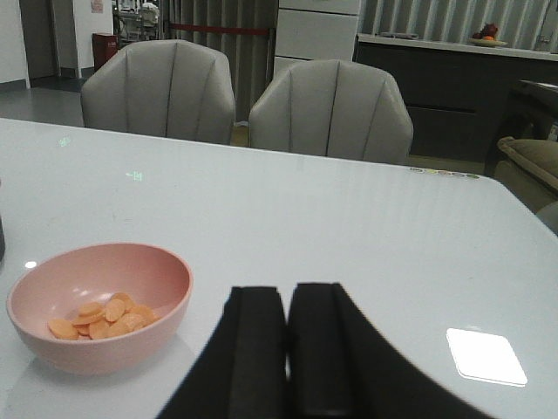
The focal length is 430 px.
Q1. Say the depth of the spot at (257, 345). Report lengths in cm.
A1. 9.1 cm.

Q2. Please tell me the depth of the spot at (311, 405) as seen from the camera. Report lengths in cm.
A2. 7.9 cm.

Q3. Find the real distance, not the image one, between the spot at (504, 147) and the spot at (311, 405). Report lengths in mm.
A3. 1678 mm.

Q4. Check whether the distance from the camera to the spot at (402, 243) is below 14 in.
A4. Nope.

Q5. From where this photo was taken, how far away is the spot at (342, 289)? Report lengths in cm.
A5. 11.1 cm.

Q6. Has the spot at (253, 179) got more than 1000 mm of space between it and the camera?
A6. Nope.

